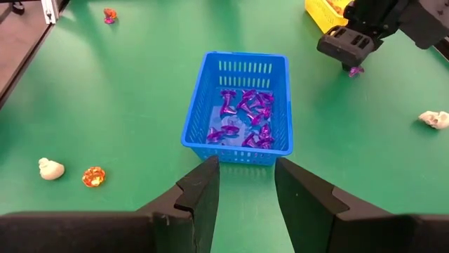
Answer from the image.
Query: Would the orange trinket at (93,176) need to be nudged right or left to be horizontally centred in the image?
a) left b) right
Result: b
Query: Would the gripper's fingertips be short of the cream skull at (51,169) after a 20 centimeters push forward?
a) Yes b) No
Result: b
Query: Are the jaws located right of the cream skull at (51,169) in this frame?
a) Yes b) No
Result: a
